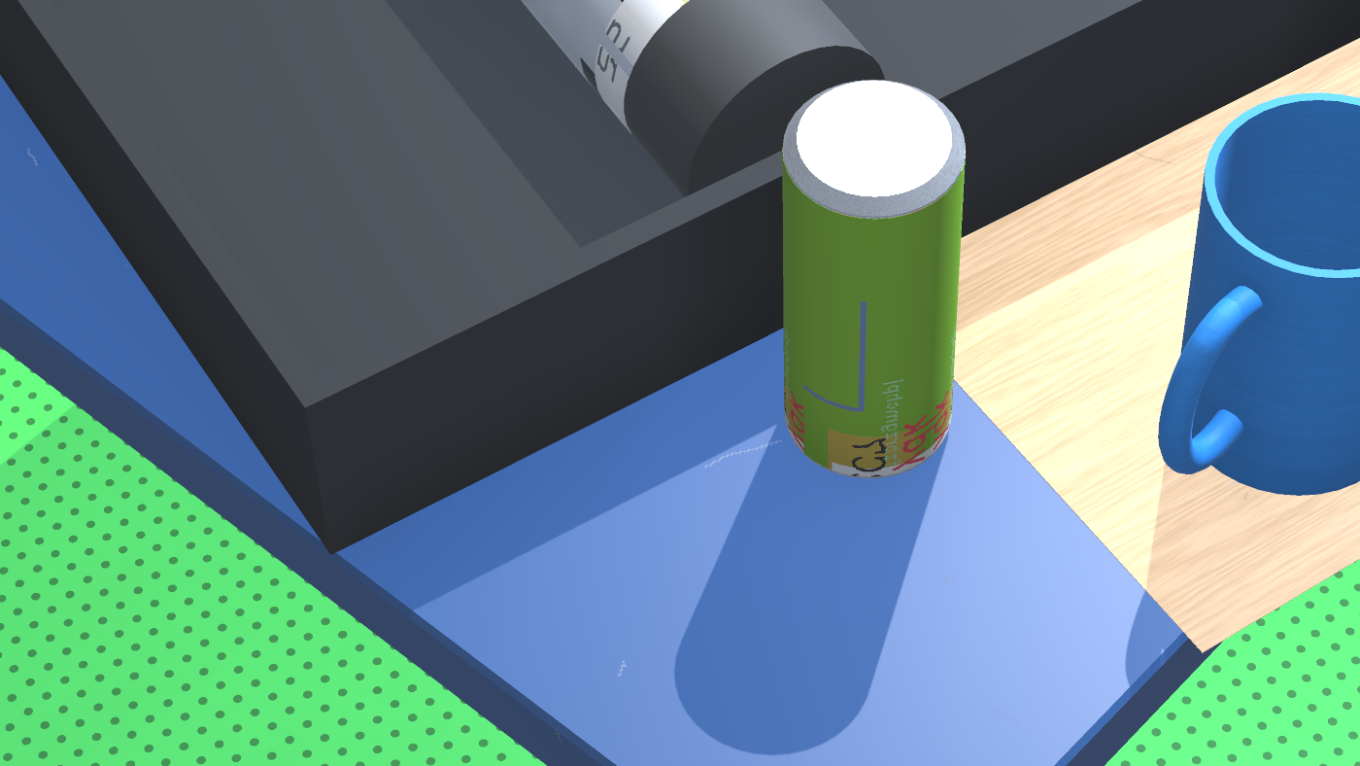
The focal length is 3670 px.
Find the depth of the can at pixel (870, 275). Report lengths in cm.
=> 106.9
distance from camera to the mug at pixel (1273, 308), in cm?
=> 107.8
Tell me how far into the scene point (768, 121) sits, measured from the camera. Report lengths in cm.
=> 117.4
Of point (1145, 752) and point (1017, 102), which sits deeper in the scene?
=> point (1145, 752)
